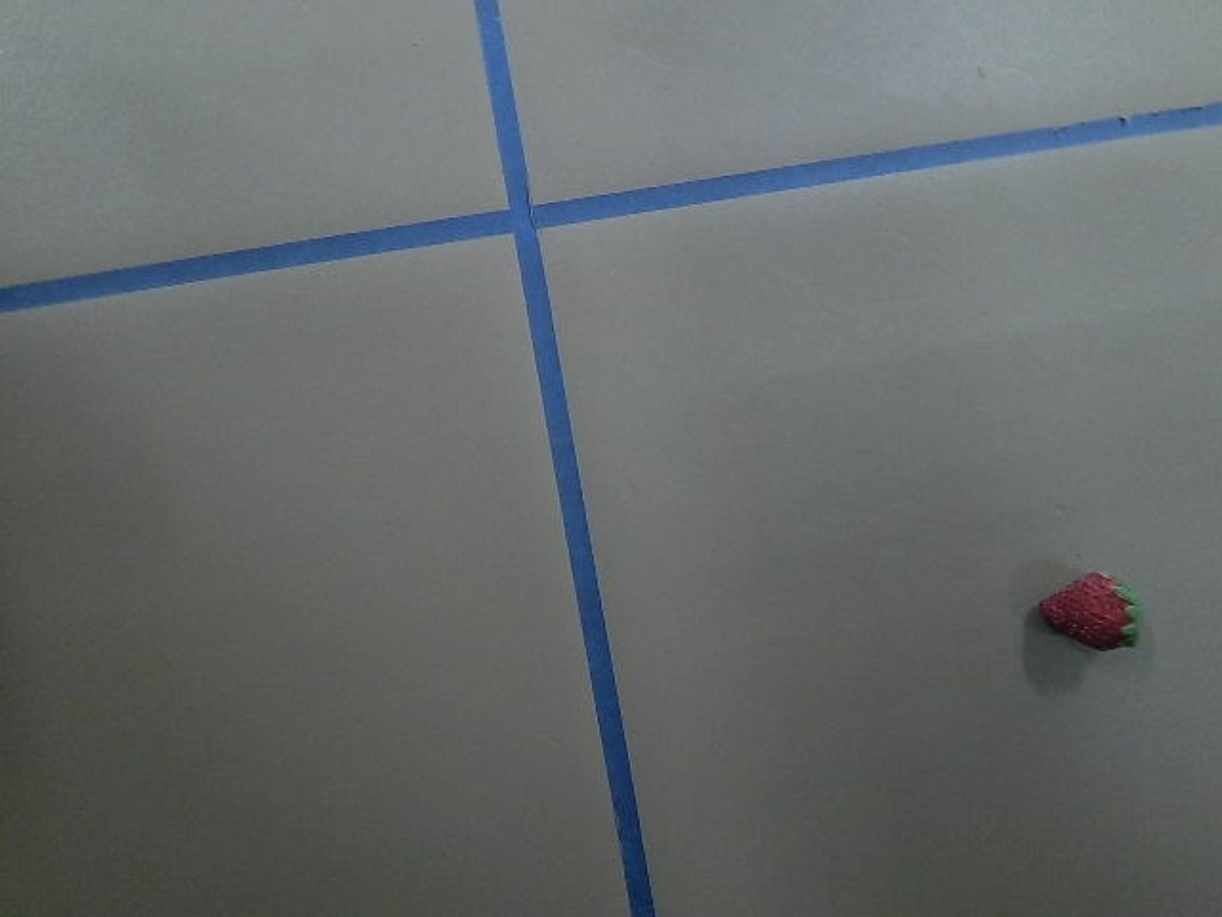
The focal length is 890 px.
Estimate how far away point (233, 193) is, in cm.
36.3
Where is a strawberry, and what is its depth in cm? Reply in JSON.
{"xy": [1091, 608], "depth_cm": 35.5}
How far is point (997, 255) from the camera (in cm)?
38.2
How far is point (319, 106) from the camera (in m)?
0.37
